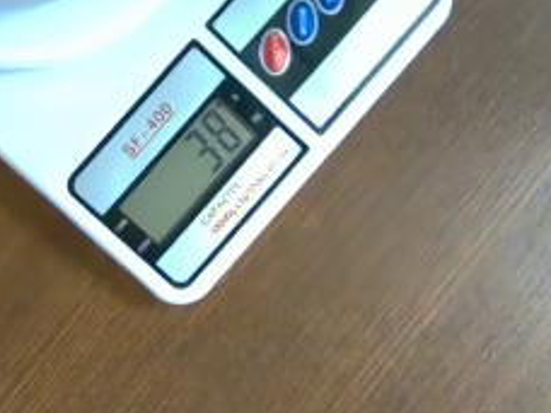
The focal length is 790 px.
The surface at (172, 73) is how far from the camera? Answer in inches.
10.8 inches
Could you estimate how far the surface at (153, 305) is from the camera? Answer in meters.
0.285 meters
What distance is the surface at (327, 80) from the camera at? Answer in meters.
0.290 meters
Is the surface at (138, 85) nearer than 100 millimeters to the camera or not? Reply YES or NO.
NO
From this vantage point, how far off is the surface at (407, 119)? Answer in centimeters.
31.2 centimeters
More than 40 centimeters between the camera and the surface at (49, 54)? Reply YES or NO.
NO
